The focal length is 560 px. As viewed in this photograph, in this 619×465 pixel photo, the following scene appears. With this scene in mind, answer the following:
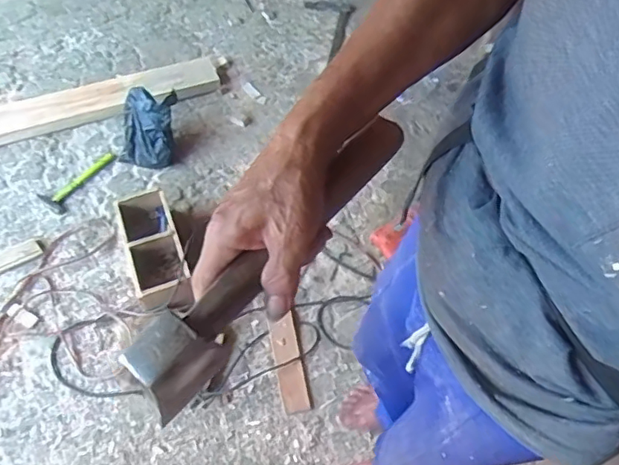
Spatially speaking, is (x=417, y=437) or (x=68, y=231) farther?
(x=68, y=231)

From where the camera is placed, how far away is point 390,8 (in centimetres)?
39.5

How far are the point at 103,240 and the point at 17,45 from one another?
85.8 cm

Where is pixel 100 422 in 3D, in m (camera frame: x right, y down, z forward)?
(-0.446, 0.404, 1.191)

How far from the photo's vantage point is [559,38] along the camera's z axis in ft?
0.873

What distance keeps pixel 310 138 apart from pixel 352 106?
42 mm

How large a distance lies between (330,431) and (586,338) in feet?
3.057

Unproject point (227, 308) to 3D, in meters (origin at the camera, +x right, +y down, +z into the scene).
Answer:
(-0.057, 0.053, 0.389)

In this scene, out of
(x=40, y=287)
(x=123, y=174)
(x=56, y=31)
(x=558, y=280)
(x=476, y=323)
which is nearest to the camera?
(x=558, y=280)

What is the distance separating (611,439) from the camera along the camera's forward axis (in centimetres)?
39.6

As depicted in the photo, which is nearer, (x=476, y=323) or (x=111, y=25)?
(x=476, y=323)

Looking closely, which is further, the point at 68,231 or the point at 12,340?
the point at 68,231

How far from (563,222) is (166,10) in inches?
77.71

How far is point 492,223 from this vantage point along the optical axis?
0.377 meters

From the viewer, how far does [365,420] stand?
1.175 m

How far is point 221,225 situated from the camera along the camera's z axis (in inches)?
15.10

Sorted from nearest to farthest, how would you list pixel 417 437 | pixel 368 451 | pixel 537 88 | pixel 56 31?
pixel 537 88 < pixel 417 437 < pixel 368 451 < pixel 56 31

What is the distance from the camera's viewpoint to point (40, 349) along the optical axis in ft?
4.180

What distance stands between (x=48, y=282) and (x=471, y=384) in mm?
1175

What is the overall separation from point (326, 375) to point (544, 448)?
877 mm

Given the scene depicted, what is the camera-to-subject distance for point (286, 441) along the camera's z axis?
1.187m

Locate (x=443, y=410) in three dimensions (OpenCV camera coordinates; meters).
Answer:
(0.138, 0.184, 0.578)

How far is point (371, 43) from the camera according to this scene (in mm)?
389
